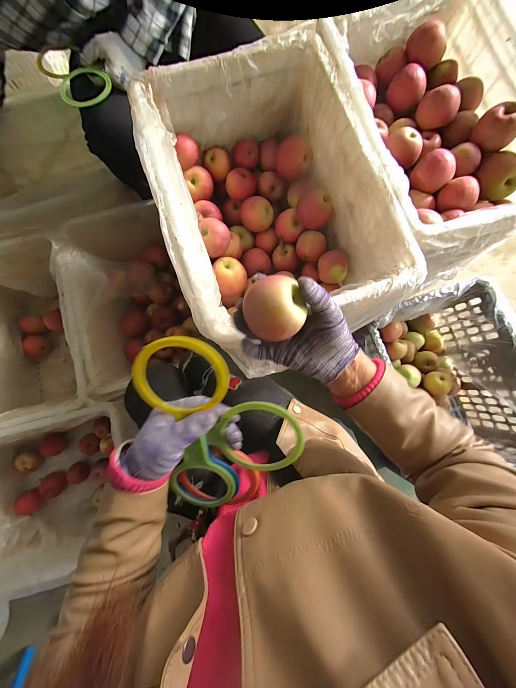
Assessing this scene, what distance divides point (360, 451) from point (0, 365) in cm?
95.5

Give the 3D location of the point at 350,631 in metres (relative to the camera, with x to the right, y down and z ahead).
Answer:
(0.049, 0.154, 0.139)

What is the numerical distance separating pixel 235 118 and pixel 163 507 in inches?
27.23

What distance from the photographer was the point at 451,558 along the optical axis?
13.6 centimetres

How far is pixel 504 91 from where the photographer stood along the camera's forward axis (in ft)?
1.658

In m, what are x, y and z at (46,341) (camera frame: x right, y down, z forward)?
(-0.711, -0.009, 0.873)

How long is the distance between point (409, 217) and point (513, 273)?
129.4 cm

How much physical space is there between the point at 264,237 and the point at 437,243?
1.156ft

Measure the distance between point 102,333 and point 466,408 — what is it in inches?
45.67

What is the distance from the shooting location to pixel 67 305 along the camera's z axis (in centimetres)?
65.5

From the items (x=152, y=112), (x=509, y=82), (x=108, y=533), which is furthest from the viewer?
(x=509, y=82)

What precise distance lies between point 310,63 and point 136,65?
0.335 metres

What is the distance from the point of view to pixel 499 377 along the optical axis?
0.714 meters

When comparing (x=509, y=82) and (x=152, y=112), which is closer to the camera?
(x=152, y=112)

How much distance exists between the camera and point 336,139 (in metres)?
0.469

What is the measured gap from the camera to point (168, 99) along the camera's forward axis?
0.465 m

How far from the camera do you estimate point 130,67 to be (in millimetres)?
501

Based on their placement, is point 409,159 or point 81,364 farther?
point 81,364

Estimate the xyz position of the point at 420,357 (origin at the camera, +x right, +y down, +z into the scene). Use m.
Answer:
(0.499, 0.040, 0.801)

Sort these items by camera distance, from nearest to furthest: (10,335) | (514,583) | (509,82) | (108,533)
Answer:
(514,583) < (108,533) < (509,82) < (10,335)

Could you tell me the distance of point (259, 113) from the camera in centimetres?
54.2

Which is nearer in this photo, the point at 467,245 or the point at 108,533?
the point at 108,533

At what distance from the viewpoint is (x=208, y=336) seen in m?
0.370
